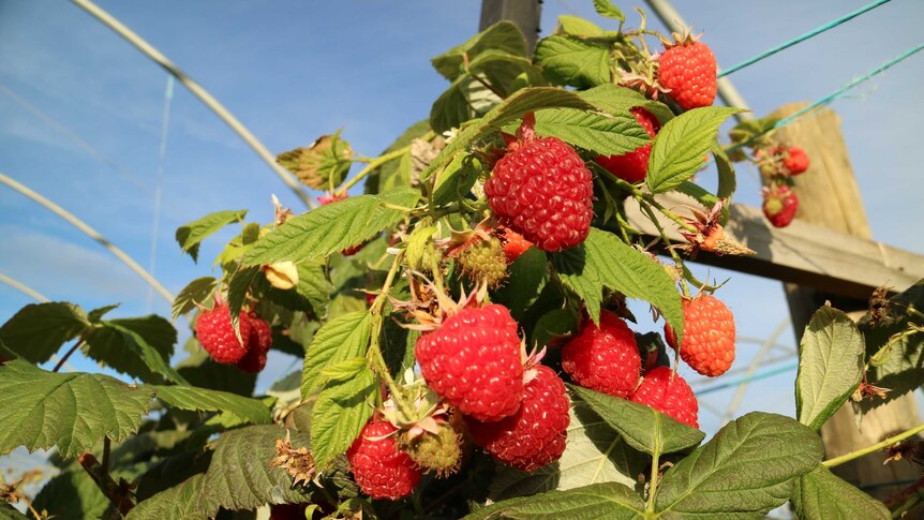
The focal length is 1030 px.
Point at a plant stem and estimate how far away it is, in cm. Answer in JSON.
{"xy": [377, 331], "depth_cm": 22.4}
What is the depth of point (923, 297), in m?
0.263
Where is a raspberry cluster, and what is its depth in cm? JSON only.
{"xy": [779, 180], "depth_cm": 59.7}
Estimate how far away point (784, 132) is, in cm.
63.3
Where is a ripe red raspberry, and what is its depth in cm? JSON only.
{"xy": [475, 362], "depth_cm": 19.6}
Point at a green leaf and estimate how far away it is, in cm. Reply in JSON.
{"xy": [331, 227], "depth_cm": 23.4}
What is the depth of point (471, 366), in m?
0.196
